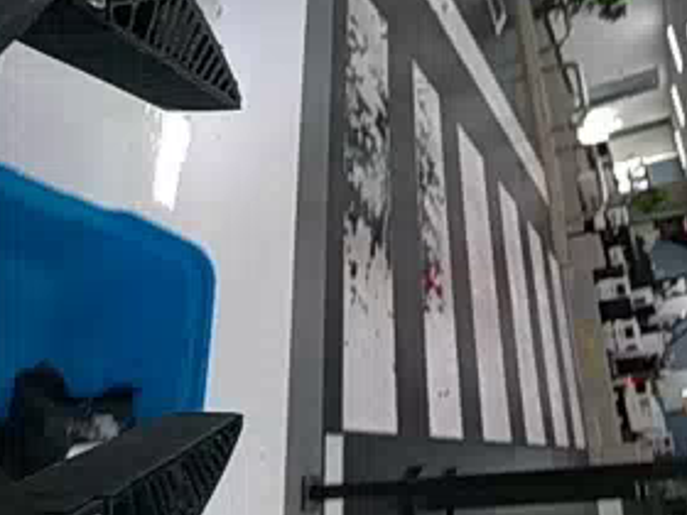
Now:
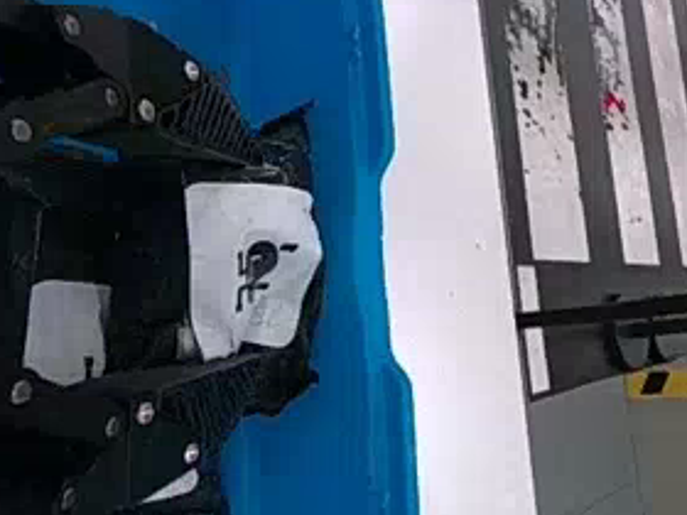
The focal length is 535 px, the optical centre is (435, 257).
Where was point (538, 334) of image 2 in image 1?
[338, 507]
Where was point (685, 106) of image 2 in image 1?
[495, 295]
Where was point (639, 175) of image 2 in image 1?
[449, 353]
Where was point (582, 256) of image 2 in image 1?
[390, 426]
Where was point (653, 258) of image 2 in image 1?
[457, 431]
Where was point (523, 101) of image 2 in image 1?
[351, 279]
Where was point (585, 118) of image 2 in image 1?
[405, 299]
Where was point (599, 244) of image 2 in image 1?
[408, 415]
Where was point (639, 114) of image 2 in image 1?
[454, 299]
